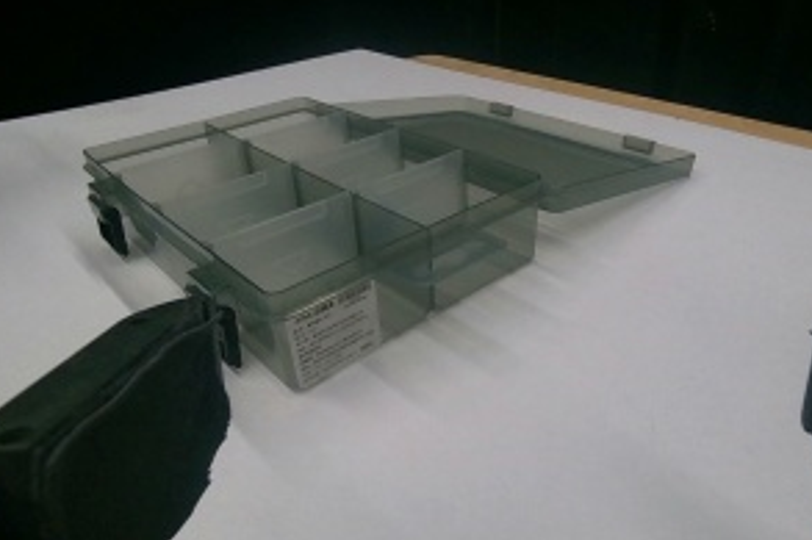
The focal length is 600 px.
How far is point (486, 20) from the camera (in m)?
1.363
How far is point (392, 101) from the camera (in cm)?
49.1
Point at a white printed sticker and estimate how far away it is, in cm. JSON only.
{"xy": [331, 328], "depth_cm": 20.4}
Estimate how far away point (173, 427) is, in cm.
7.2
